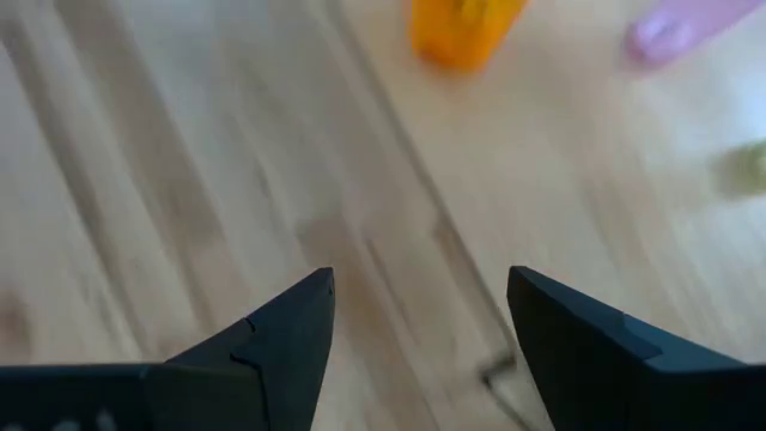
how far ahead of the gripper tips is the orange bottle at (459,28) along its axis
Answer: Around 7.0 centimeters
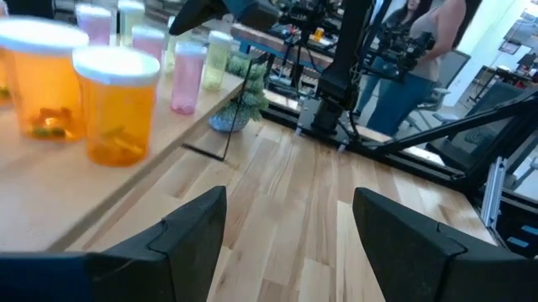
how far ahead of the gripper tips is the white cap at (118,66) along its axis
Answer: Around 6.1 centimeters
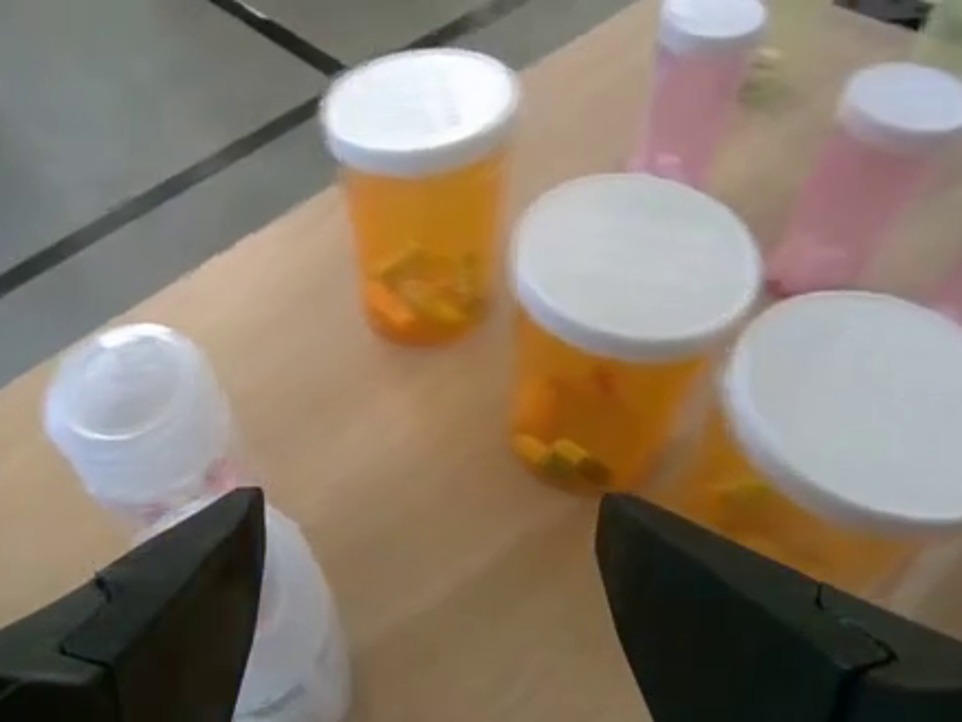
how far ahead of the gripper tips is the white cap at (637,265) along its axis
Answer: Around 3.7 centimeters
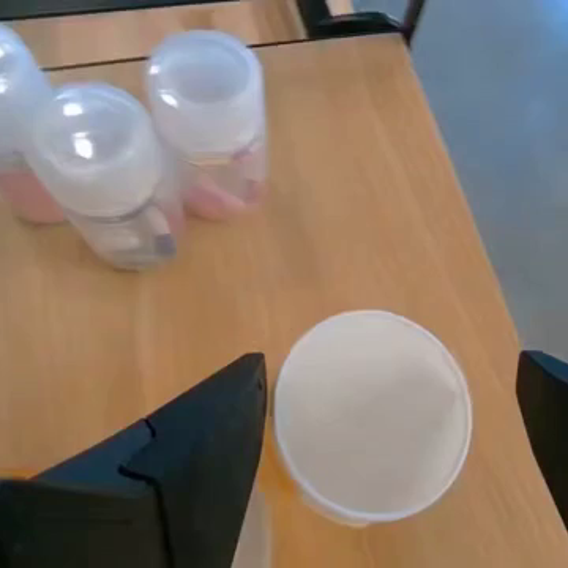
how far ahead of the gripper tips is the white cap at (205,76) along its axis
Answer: Around 5.9 centimeters
